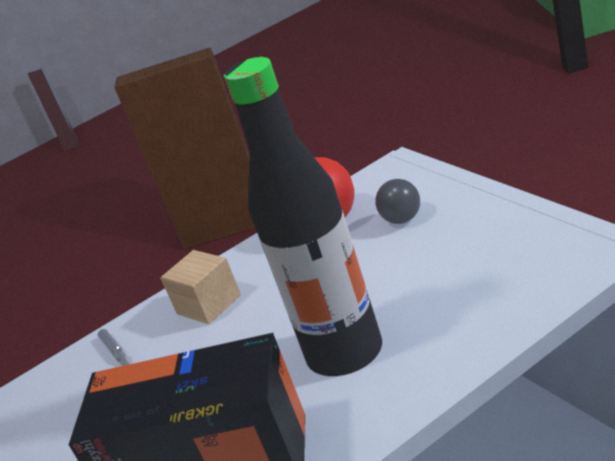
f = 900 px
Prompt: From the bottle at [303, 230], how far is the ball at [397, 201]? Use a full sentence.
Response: The real-world distance between the bottle at [303, 230] and the ball at [397, 201] is approximately 20.4 cm.

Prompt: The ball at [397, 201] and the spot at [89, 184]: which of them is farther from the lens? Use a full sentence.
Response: Of the ball at [397, 201] and the spot at [89, 184], the one sitting further away is the spot at [89, 184].

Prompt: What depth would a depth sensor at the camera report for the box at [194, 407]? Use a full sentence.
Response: Relative to the camera, the box at [194, 407] sits at a depth of 54.0 cm.

